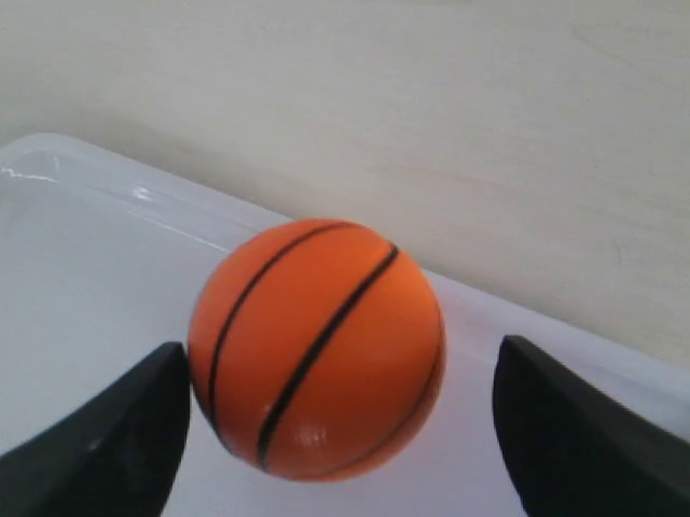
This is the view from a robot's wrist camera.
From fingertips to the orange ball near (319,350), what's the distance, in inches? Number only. 1.3
